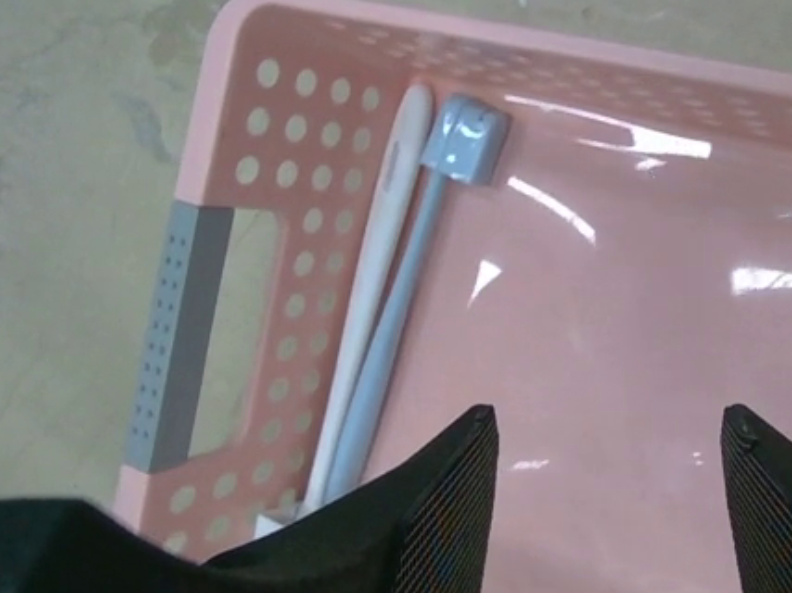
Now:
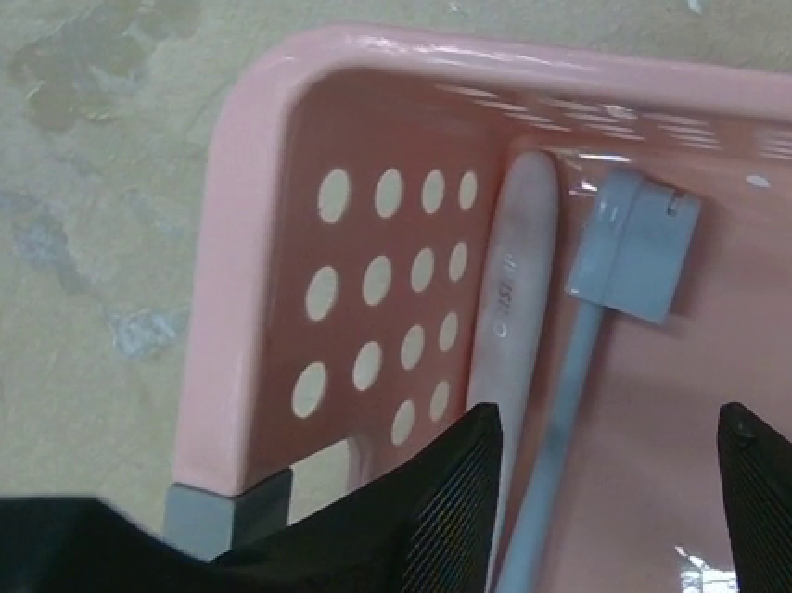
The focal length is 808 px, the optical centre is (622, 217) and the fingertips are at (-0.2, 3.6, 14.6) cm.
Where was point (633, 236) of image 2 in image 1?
[458, 129]
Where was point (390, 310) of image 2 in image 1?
[305, 149]
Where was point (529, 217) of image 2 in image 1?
[411, 120]
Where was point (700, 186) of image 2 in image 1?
[509, 108]
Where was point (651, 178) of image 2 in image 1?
[479, 100]
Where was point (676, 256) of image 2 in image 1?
[482, 144]
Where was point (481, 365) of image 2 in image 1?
[376, 207]
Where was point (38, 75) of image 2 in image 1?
[156, 28]
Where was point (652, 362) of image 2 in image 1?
[475, 215]
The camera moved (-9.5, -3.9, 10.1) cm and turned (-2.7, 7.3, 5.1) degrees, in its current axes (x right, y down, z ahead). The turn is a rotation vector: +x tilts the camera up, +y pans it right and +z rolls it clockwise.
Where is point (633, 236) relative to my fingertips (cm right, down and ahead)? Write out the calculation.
Same point in image 1: (458, 129)
Lens distortion: small
Without the rotation = (458, 129) rotated by (2.7, -7.3, -5.1) degrees = (337, 107)
Shift in x = 337 − 633 = -296 px
Pixels from centre = 337 − 622 = -285 px
Depth = (focal length × move right − pixels from centre × move ahead) ÷ shift = (808 × (-9.5) − (-285) × 10.1) ÷ (-296) = (-7676 − (-2878.5)) ÷ (-296) = -4797.5 ÷ (-296) = 16.2 cm
Right of the camera = (x − centre x) × depth ÷ focal length = (633 − 622) × 16.2 ÷ 808 = 0.2 cm
Down from the camera = (y − centre y) × depth ÷ focal length = (236 − 217) × 16.2 ÷ 808 = 0.4 cm
Offset = (right, down, depth) − fingertips = (0.2, 0.4, 16.2) − (-0.2, 3.6, 14.6) = (0.4, -3.2, 1.6) cm
Would the fingertips close on that exact spot? no
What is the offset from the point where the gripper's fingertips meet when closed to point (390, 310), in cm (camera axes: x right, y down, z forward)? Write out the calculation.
Same point in image 1: (305, 149)
Lens distortion: small
Without the rotation = (305, 149) rotated by (2.7, -7.3, -5.1) degrees = (171, 140)
Shift in x = 171 − 390 = -219 px
Pixels from centre = 171 − 622 = -451 px
Depth = (focal length × move right − pixels from centre × move ahead) ÷ shift = (808 × (-9.5) − (-451) × 10.1) ÷ (-219) = (-7676 − (-4555.1)) ÷ (-219) = -3120.9 ÷ (-219) = 14.3 cm
Right of the camera = (x − centre x) × depth ÷ focal length = (390 − 622) × 14.3 ÷ 808 = -4.1 cm
Down from the camera = (y − centre y) × depth ÷ focal length = (310 − 217) × 14.3 ÷ 808 = 1.6 cm
Offset = (right, down, depth) − fingertips = (-4.1, 1.6, 14.3) − (-0.2, 3.6, 14.6) = (-3.9, -2.0, -0.3) cm
Would the fingertips close on that exact spot? maybe
